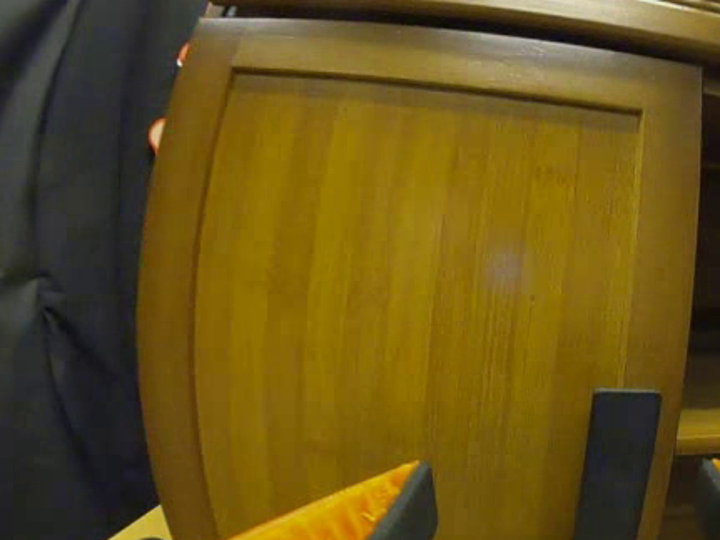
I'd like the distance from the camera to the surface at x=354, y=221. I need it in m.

I'd estimate 0.242 metres.

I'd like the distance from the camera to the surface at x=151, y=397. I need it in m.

I'd estimate 0.262 metres.

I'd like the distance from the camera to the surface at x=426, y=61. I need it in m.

I'd estimate 0.231 metres.

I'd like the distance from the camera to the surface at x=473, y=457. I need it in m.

I'd estimate 0.240 metres.

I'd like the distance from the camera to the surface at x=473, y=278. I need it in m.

I'd estimate 0.234 metres.

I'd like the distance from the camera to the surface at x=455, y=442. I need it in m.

I'd estimate 0.241 metres.

